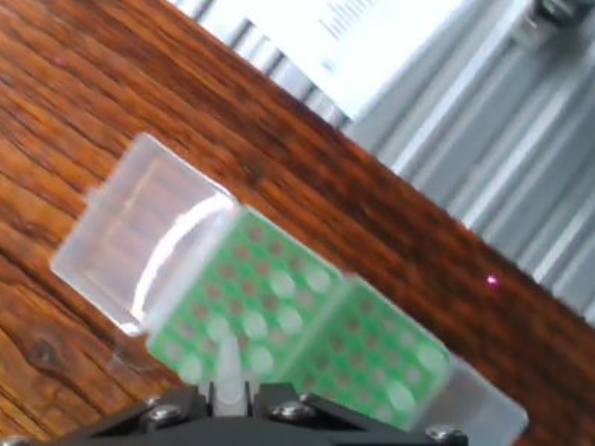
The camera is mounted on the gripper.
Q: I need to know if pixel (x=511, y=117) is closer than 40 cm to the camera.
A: No
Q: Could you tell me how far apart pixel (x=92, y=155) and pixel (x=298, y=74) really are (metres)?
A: Approximately 0.195 m
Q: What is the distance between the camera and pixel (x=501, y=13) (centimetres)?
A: Approximately 60.6 cm
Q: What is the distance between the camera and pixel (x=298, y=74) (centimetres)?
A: Approximately 58.7 cm
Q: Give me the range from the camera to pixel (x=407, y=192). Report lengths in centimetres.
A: Approximately 60.5 cm
